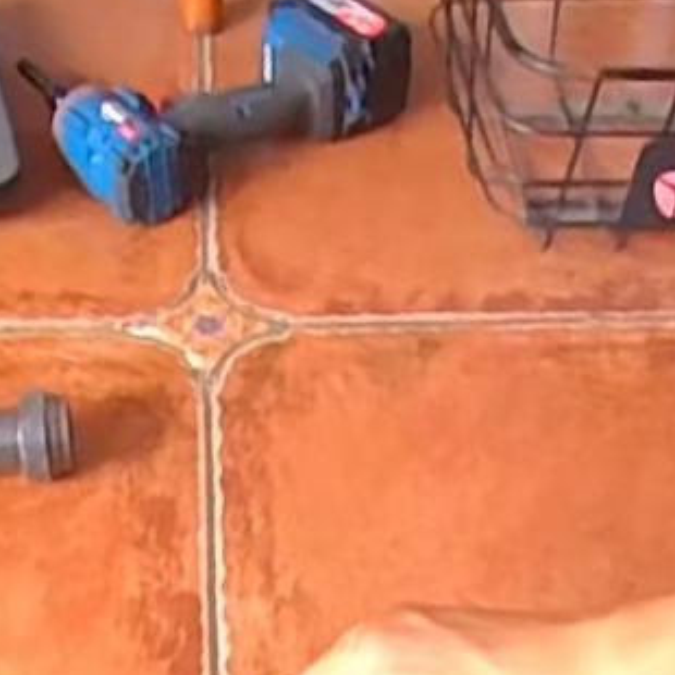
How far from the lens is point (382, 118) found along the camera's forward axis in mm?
940

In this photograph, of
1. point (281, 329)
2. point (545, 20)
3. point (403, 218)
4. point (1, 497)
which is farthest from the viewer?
point (545, 20)

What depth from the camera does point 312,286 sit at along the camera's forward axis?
0.843m

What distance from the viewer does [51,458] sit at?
69.3cm

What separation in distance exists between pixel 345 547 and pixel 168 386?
6.05 inches

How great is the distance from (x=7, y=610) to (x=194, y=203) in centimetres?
33.2

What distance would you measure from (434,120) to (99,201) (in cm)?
25.2

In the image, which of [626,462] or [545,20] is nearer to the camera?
[626,462]

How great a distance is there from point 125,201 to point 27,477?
22.3 cm

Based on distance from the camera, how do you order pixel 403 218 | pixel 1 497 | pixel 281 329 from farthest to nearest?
pixel 403 218
pixel 281 329
pixel 1 497

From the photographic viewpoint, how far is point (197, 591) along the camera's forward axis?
0.669 m

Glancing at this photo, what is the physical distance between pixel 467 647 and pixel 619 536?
33.7 cm

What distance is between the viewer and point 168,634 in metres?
0.648

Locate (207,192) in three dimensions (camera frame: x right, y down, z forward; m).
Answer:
(-0.088, -0.098, 0.896)

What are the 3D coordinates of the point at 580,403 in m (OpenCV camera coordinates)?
(0.144, 0.040, 0.785)

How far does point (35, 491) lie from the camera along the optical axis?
0.707 meters

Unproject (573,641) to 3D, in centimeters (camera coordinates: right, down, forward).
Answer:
(7.0, 9.0, 38.7)

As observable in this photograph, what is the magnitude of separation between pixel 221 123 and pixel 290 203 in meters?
0.071

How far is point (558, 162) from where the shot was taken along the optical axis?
2.989 feet

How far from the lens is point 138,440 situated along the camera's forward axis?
2.413 ft

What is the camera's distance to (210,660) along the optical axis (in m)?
0.642

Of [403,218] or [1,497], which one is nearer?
[1,497]

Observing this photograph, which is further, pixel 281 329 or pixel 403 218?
pixel 403 218
